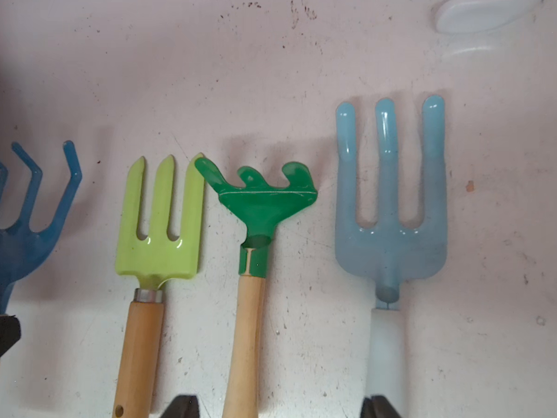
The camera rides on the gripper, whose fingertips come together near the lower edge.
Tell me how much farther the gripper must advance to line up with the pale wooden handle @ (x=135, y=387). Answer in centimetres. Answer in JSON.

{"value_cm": 7.9}

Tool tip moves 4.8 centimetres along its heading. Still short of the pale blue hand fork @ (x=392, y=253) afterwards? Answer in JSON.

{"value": true}

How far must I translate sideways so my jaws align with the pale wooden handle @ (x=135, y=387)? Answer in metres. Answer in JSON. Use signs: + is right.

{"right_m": -0.101}

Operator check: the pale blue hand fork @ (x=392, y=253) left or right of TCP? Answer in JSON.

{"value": "right"}

